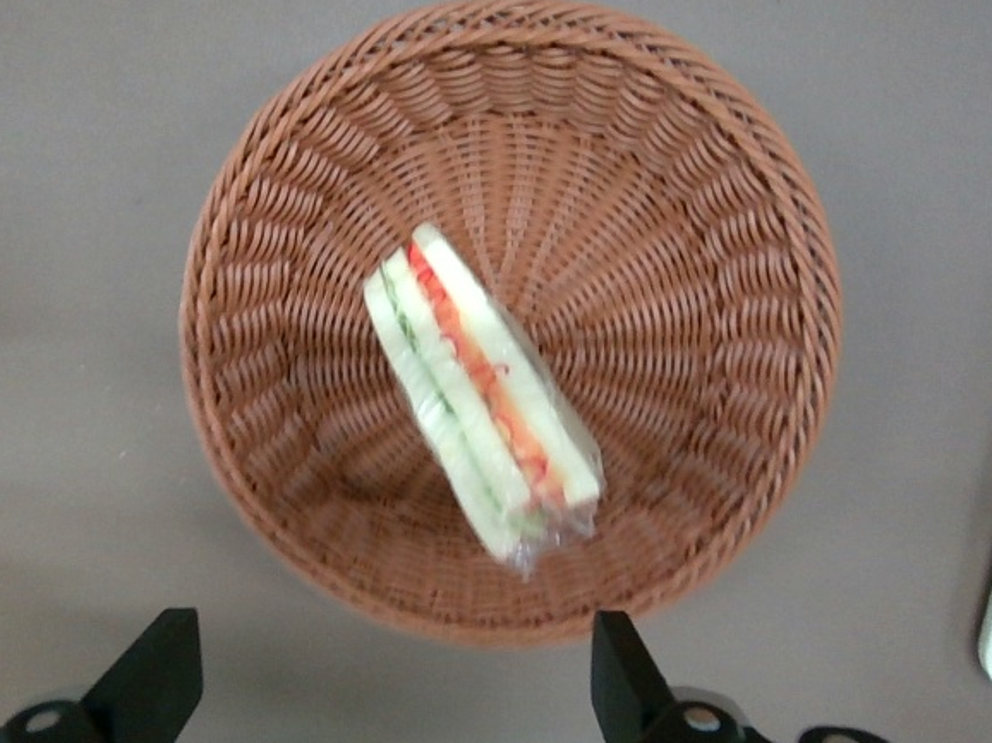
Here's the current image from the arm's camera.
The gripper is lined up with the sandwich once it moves 2.4 cm to the right and 3.6 cm up.
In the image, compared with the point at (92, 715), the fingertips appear higher.
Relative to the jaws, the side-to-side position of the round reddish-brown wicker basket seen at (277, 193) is 6.4 cm to the left.
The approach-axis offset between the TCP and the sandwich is 10.1 cm.
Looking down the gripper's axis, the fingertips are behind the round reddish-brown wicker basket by 15.5 cm.
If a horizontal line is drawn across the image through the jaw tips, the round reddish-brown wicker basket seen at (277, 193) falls above it.
